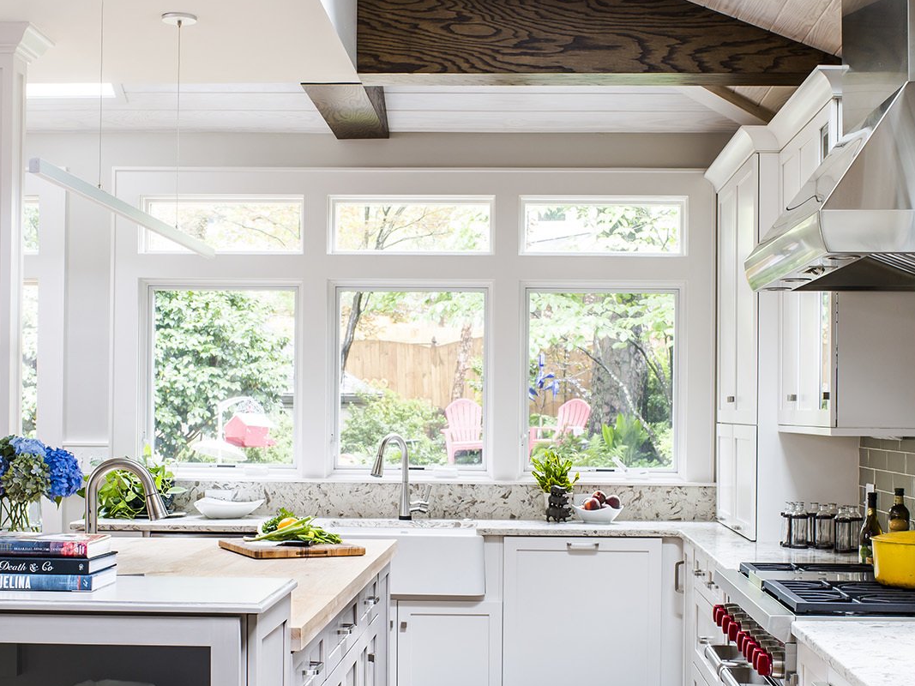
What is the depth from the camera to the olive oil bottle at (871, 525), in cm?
409.0
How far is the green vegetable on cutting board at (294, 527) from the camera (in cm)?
384.8
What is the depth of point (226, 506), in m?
5.367
